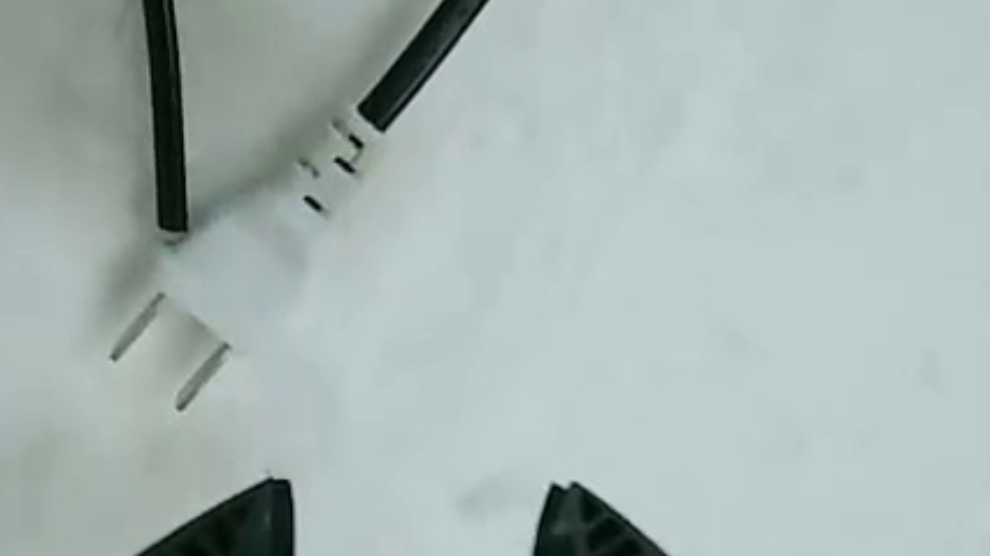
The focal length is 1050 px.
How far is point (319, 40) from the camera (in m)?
0.156
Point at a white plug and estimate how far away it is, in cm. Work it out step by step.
Position in the image: (238, 271)
Endpoints: (207, 215), (301, 286)
Apparent size = √((301 − 207)² + (286 − 215)²) = 118 px
Real size ≈ 1.9 cm
Depth = focal length × real size / apparent size = 1050 × 1.9 / 118 = 16.9 cm
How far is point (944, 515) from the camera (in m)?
0.186
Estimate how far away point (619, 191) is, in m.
0.165
